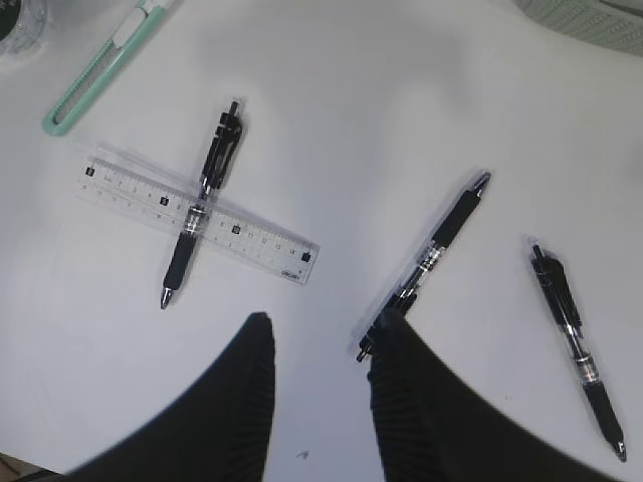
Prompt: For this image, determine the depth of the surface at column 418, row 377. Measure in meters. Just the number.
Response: 0.086

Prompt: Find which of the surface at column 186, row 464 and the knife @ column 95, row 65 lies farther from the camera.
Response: knife @ column 95, row 65

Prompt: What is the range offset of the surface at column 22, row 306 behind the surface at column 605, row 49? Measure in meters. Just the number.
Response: 0.058

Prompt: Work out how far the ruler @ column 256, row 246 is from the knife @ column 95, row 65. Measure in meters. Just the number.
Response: 0.164

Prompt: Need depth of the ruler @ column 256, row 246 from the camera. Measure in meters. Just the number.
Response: 0.334

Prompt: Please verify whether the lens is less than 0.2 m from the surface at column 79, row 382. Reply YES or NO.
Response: NO

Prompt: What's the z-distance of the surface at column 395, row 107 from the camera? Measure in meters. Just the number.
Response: 0.317

